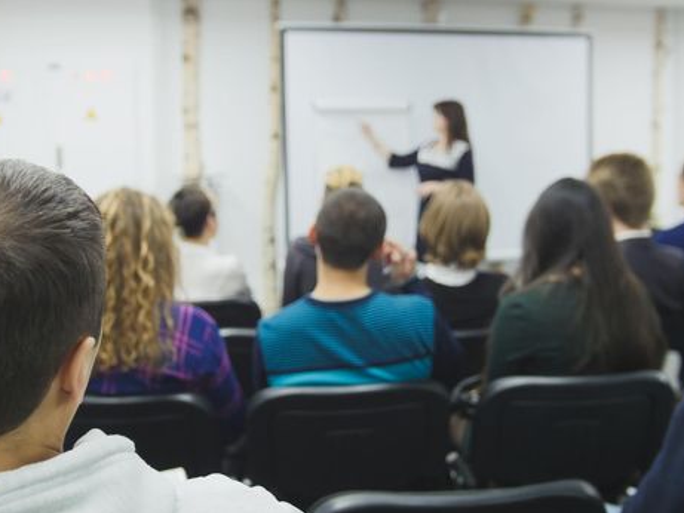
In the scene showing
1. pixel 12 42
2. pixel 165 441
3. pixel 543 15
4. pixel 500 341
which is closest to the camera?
pixel 165 441

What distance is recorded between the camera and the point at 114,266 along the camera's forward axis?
1937 mm

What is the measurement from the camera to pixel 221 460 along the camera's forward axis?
206cm

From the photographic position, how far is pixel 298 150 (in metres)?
5.12

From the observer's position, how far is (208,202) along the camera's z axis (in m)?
3.22

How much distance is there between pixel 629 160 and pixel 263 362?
78.4 inches

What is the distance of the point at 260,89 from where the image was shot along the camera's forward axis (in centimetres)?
521

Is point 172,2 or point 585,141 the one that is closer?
point 172,2

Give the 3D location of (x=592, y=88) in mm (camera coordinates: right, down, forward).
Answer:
(2014, -1354, 6031)

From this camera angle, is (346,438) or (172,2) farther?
(172,2)

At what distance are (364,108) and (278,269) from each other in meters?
1.29

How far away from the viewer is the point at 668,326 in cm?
326

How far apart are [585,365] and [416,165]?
11.1 feet

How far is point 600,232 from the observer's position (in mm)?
2200

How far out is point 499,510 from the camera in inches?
42.1

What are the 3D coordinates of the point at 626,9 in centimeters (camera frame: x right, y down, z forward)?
(232, -201, 612)

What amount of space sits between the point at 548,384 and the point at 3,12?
426 cm

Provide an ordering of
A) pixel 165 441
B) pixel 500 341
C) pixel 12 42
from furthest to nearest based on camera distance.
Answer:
pixel 12 42 → pixel 500 341 → pixel 165 441

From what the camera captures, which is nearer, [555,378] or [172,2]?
[555,378]

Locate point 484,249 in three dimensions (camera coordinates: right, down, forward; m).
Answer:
(0.53, -0.02, 2.79)

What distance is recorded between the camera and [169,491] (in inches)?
26.7

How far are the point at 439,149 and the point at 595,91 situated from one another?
1.68 meters

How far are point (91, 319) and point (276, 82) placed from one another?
4696mm
